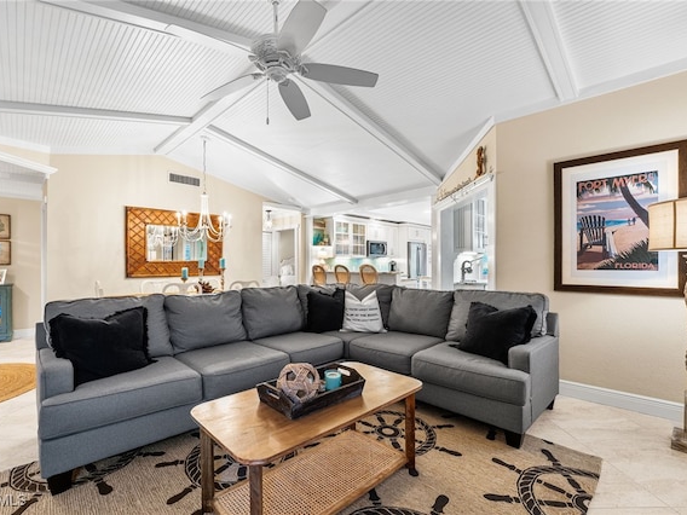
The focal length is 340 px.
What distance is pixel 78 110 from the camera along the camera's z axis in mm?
3644

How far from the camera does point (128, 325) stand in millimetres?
2238

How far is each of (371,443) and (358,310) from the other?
1521 millimetres

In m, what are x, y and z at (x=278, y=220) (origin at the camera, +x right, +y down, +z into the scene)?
(-1.70, -0.96, 8.81)

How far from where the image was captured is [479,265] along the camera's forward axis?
586 cm

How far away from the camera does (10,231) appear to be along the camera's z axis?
5.33 meters

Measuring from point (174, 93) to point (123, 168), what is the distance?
239cm

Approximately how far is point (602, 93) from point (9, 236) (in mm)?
8042

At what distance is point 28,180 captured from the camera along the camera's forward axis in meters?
5.11

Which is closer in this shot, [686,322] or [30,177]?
[686,322]

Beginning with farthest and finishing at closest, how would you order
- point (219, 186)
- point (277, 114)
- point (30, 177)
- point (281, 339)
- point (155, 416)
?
point (219, 186) → point (30, 177) → point (277, 114) → point (281, 339) → point (155, 416)

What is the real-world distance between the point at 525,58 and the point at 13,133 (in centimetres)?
563

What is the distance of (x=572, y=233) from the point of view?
309cm

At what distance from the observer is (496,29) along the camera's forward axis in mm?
2479

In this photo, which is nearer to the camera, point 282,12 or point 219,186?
point 282,12

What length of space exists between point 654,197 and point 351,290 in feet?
8.85

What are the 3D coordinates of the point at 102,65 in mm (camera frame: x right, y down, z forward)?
(-2156, -1709, 2945)

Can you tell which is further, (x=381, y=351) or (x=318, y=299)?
(x=318, y=299)

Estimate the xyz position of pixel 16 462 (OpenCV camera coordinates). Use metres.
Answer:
(-1.99, 1.24, 1.98)

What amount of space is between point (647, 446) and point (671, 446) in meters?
0.14

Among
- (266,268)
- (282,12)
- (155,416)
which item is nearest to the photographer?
(155,416)

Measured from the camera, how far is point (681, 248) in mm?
2176

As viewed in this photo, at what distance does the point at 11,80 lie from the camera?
9.80ft
